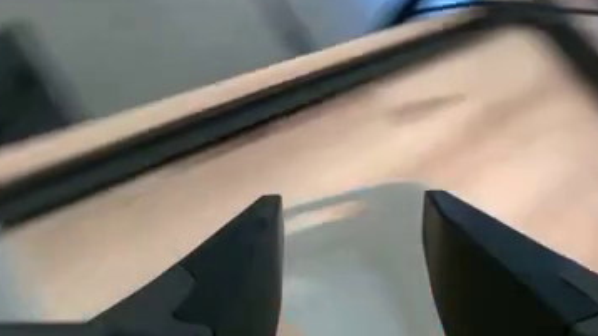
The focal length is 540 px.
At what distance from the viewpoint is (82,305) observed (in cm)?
27.2

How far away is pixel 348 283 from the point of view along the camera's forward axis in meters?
0.337

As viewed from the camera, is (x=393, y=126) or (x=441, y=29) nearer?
(x=393, y=126)

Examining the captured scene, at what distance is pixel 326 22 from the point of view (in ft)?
5.681

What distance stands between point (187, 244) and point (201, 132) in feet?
0.226

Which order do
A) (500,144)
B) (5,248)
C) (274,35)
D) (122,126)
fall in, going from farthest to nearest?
1. (274,35)
2. (500,144)
3. (122,126)
4. (5,248)

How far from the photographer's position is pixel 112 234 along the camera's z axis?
29.4 centimetres

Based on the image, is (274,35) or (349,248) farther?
(274,35)

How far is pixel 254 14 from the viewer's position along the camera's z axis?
1.616 m

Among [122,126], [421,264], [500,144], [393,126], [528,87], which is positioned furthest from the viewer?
[528,87]

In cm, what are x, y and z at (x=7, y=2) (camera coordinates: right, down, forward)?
(-72.2, -40.9, 130.6)

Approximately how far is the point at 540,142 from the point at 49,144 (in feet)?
1.351

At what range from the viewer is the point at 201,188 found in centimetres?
33.0

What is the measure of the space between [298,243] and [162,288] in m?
0.238

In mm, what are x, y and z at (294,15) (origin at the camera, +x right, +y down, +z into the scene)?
(-13, -482, 1684)

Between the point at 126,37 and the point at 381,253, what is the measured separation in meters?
1.217

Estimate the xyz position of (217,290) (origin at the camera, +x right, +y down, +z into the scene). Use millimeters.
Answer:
(-10, 15, 68)

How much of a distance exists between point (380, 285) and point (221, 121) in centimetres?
14.3

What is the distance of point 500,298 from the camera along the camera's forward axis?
0.246 ft

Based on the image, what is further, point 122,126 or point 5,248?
point 122,126

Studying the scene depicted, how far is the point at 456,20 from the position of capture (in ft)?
1.687

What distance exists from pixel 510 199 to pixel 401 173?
104 millimetres

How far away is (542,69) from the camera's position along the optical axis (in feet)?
1.842
